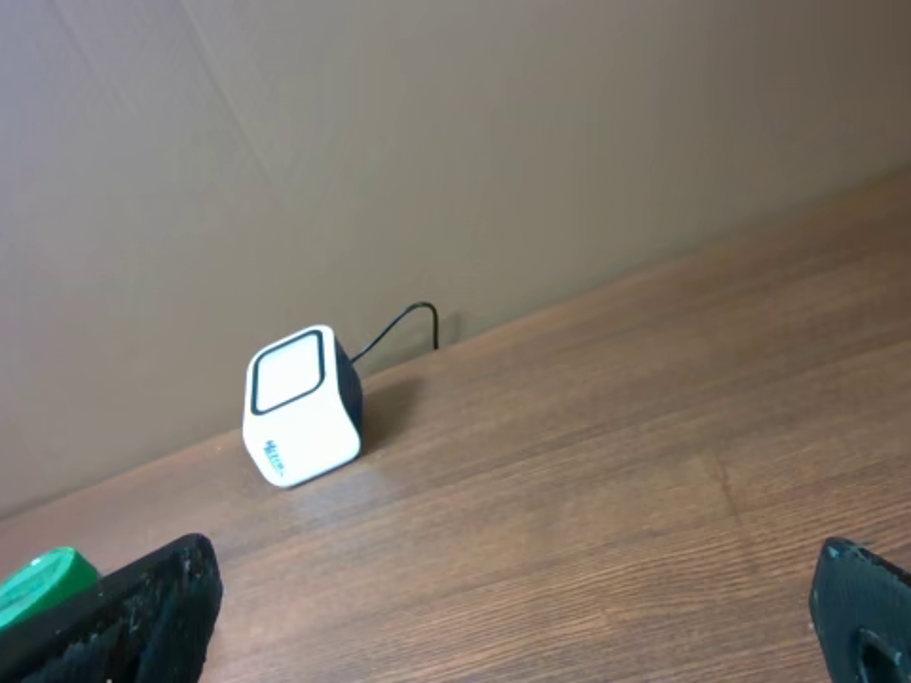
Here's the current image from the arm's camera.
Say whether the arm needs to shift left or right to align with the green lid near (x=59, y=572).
left
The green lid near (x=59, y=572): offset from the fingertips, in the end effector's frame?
left: 282 mm, down: 215 mm, forward: 208 mm
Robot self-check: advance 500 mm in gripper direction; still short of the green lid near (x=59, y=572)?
no
